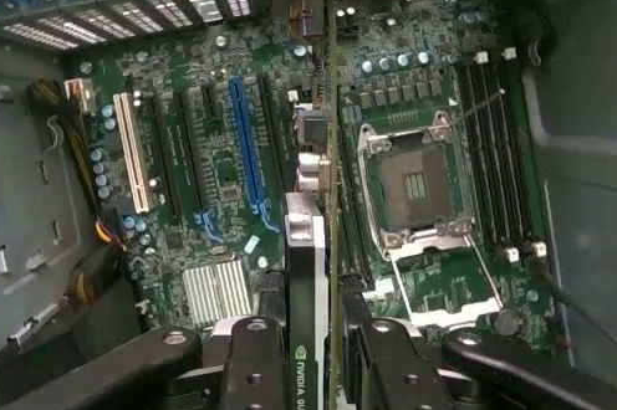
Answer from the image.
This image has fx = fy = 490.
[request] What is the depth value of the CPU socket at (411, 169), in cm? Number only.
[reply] 36.1
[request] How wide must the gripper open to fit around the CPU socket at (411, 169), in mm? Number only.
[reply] 76
